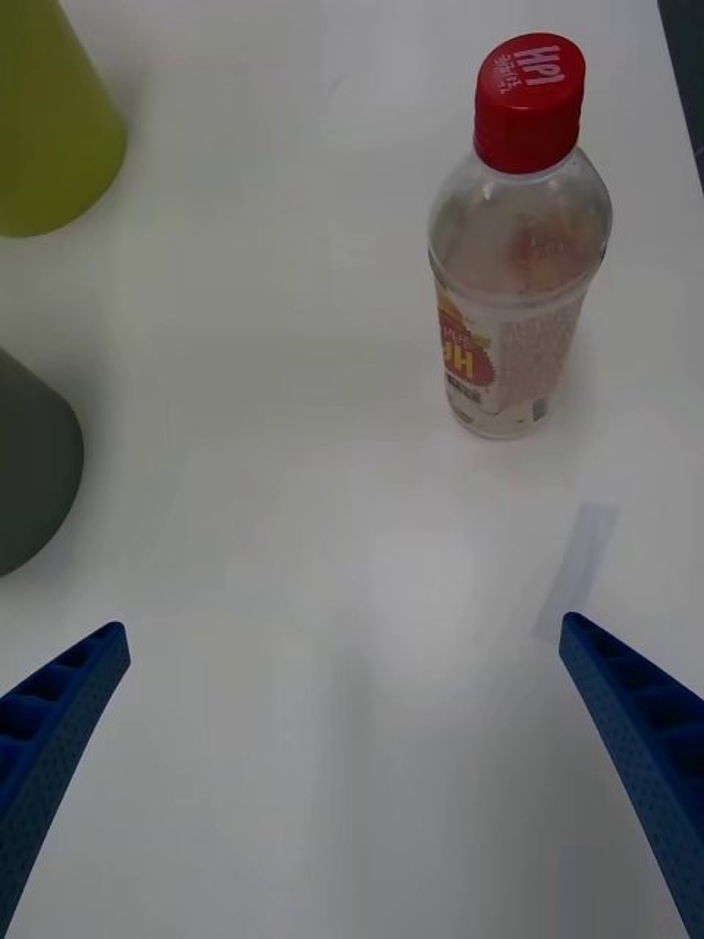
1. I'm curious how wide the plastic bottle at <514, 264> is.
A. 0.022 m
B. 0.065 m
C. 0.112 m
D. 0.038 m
B
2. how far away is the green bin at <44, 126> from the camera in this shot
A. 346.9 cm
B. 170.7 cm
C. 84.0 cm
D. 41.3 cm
D
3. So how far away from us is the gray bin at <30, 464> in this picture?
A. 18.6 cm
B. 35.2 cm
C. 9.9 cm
B
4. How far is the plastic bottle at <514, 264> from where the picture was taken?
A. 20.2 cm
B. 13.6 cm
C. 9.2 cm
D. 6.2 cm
A
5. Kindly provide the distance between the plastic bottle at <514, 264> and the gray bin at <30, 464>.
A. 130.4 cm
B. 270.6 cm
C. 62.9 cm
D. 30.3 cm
D
